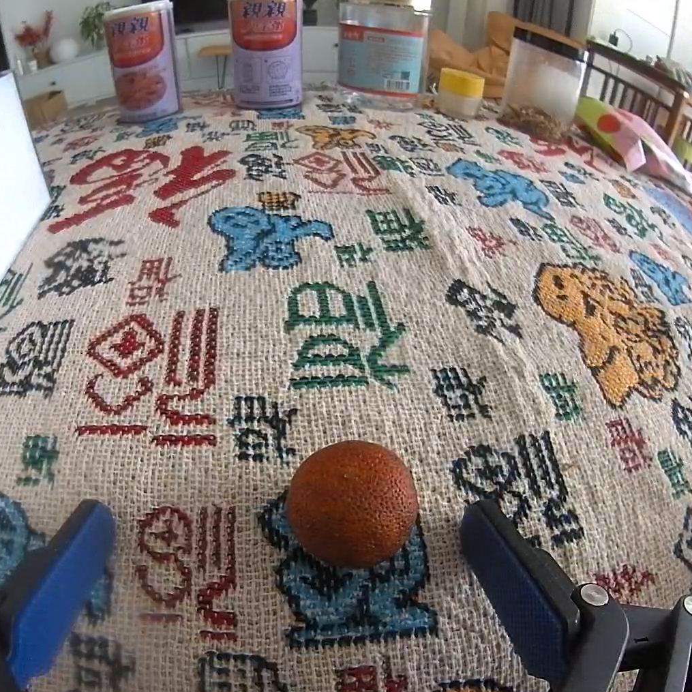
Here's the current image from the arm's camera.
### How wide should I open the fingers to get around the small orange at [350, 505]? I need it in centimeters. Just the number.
3.1

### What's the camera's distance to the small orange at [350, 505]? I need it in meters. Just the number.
0.090

